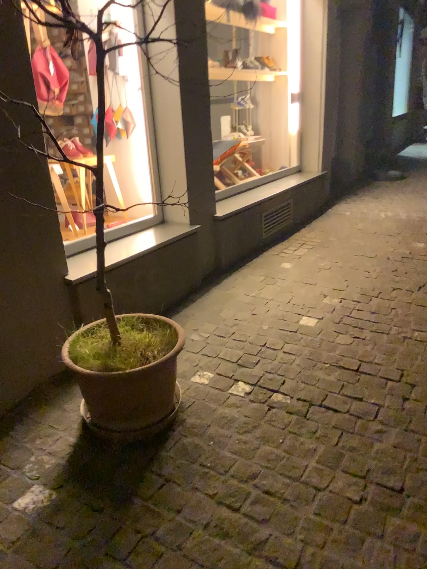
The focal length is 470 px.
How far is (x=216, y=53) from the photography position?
4258 millimetres

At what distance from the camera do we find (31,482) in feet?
5.57

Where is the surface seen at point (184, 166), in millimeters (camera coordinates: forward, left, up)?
(3082, 183, 730)

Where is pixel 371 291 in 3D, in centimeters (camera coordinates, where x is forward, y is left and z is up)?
(310, -105, -9)

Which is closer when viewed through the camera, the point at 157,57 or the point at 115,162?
the point at 157,57

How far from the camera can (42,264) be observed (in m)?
2.18

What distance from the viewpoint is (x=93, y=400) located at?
181 centimetres

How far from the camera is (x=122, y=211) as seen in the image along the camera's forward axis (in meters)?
3.45

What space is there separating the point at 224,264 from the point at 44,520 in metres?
2.32

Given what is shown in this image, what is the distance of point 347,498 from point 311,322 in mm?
1248

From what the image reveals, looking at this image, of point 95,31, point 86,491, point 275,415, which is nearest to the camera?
point 95,31

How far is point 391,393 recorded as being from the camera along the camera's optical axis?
210cm

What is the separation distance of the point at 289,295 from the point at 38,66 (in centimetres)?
210

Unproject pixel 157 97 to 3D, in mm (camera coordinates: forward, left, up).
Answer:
(2986, 346, 1144)

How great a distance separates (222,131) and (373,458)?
139 inches

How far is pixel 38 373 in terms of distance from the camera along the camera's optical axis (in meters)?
2.22

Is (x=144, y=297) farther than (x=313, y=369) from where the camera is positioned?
Yes

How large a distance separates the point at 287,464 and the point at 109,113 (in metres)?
2.48

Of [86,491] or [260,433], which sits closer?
[86,491]

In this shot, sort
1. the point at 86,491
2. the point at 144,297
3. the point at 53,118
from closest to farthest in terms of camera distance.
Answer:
the point at 86,491, the point at 144,297, the point at 53,118

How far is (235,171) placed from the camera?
447 centimetres

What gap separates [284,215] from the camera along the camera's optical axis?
4.38 meters

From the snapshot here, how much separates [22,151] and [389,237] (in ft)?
10.6
